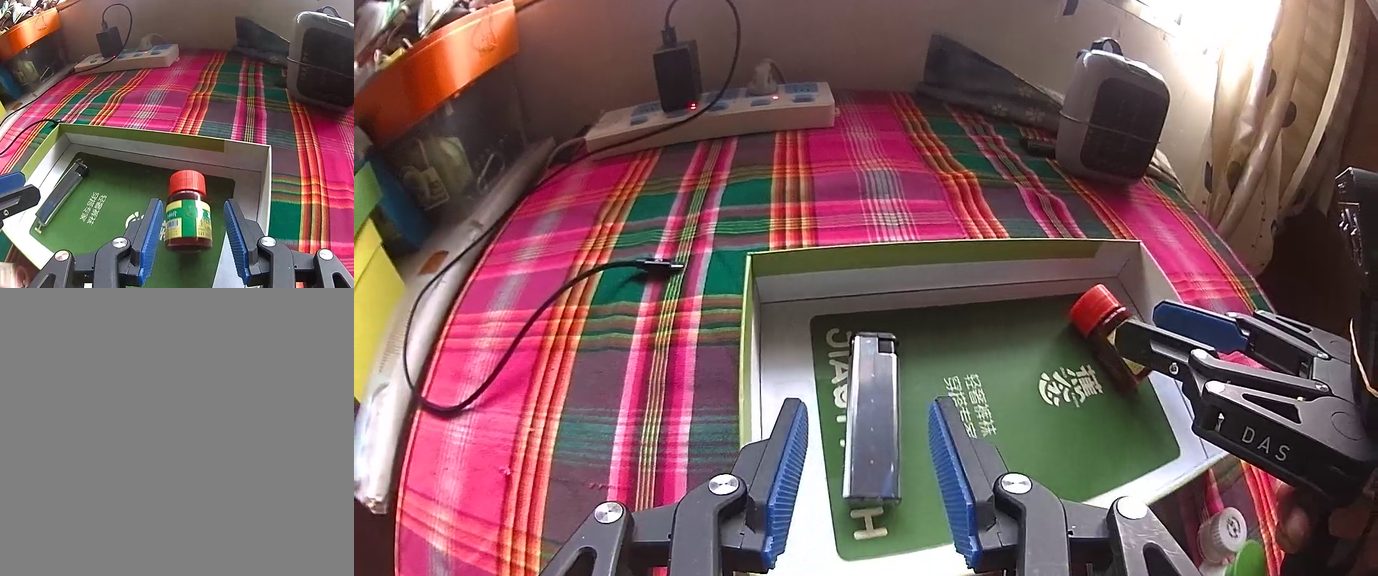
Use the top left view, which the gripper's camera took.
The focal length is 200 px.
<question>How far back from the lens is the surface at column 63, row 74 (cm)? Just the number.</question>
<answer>50</answer>
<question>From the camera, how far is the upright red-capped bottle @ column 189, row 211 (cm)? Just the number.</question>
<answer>12</answer>
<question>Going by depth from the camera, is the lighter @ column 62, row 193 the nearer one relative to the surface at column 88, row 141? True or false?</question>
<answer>true</answer>
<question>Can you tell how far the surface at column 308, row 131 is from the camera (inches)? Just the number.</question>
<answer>8</answer>
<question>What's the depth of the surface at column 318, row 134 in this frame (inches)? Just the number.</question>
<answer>8</answer>
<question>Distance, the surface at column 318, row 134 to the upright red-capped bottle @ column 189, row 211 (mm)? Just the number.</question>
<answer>187</answer>
